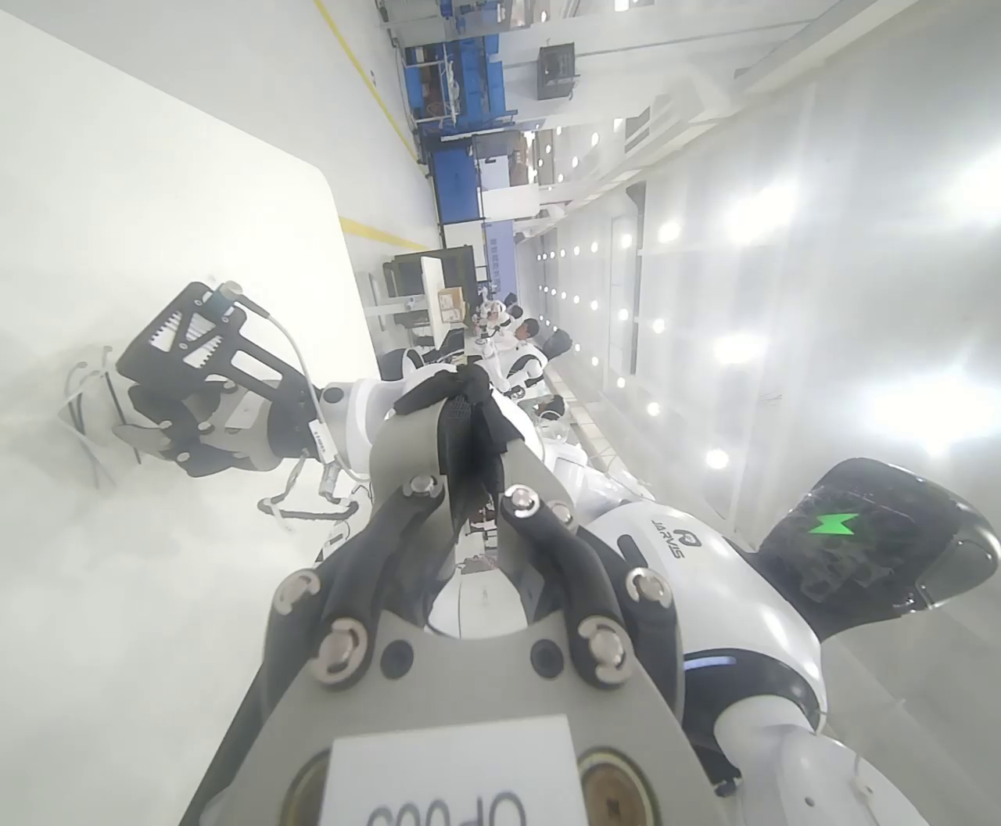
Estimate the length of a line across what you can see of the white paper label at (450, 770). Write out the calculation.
Actual span: about 3.4 cm
Endpoints: (329, 770), (576, 770)
Span in pixels = 576 - 329 = 247 px
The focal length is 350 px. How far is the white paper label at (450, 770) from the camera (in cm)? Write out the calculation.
Depth = focal length * actual span / span in pixels = 350 * 3.4 / 247 = 4.8 cm
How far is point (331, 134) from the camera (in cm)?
236.7
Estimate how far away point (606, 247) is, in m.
6.411
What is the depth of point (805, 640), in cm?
42.9
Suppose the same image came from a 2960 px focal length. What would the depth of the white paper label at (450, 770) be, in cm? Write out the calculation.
Depth = focal length * actual span / span in pixels = 2960 * 3.4 / 247 = 40.7 cm
